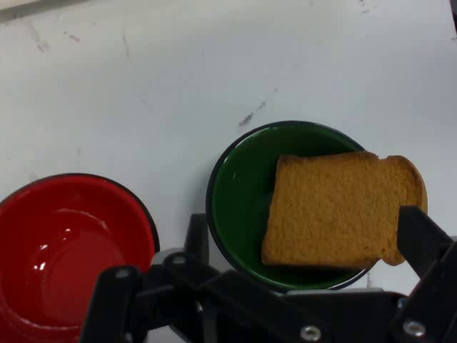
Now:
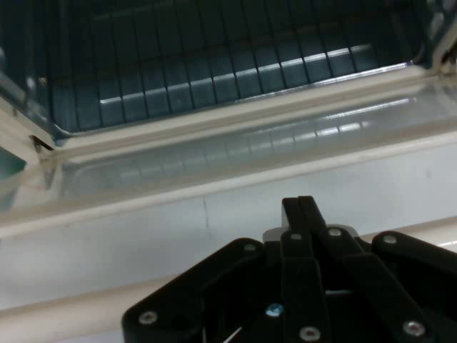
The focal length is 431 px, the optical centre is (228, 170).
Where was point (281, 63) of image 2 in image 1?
out of view
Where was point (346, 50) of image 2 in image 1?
out of view
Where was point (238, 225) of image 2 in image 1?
[152, 30]
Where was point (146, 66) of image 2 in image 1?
out of view
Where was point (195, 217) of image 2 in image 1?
[113, 28]
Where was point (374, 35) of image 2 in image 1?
out of view
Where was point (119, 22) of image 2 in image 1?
out of view
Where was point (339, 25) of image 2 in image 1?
out of view
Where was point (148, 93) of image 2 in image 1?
out of view
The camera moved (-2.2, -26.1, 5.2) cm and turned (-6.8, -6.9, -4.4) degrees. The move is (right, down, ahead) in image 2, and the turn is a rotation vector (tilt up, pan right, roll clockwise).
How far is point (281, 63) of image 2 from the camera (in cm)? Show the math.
In image 1: out of view, so can't triangulate
Estimated depth ≈ 45.9 cm
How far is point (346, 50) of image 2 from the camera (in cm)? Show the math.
In image 1: out of view, so can't triangulate
Estimated depth ≈ 45.8 cm
